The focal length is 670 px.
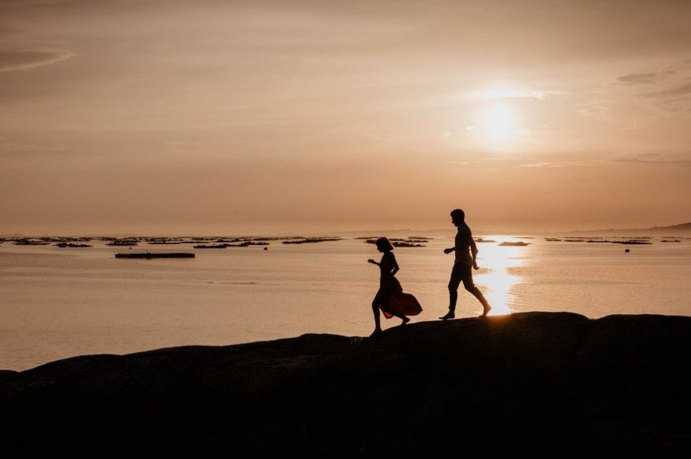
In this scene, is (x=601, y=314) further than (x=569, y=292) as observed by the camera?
No

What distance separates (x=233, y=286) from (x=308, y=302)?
1599 centimetres

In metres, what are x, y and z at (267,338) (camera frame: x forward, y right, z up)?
(34.75, -4.04, -5.66)

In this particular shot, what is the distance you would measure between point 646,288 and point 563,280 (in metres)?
10.3

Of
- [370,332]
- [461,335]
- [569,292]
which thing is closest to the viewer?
[461,335]

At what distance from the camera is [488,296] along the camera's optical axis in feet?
177

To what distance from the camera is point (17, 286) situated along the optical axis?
219 feet

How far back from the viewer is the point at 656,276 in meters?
74.7

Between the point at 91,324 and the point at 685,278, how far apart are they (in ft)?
201

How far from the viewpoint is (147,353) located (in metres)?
15.9

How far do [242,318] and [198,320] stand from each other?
2.73 m

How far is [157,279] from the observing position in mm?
73841

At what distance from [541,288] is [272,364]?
2001 inches

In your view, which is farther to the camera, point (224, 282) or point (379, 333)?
point (224, 282)

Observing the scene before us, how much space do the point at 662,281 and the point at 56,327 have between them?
5743 centimetres

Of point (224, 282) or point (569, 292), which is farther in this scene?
point (224, 282)

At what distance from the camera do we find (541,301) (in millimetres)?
49972

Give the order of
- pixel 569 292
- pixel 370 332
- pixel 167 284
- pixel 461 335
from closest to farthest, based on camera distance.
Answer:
pixel 461 335, pixel 370 332, pixel 569 292, pixel 167 284

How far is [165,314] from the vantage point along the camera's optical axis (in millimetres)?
45221

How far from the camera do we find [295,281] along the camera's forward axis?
7145 cm

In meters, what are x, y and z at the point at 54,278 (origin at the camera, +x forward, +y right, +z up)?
(77.73, -33.08, -5.59)

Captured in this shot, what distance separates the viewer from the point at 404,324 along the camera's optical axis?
50.2 ft

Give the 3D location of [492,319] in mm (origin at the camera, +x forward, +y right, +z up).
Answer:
(14387, 3202, -1958)
